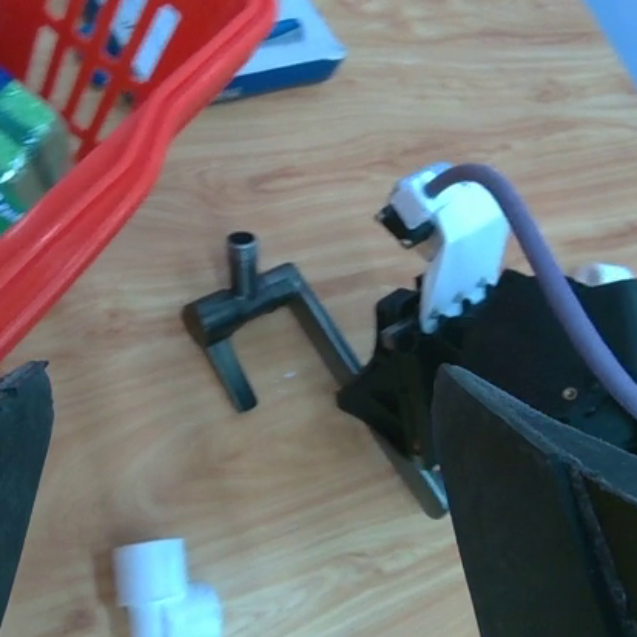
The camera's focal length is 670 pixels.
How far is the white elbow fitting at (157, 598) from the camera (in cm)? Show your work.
Physical span ≈ 4.6 cm
Endpoints: (124, 606), (212, 587)
Span in pixels = √((212 − 124)² + (606 − 587)²) = 90 px
Distance = focal length × physical span ÷ span in pixels = 670 × 4.6 ÷ 90 = 34.2 cm
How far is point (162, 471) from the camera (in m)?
0.40
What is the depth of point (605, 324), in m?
0.24
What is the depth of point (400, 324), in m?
0.34
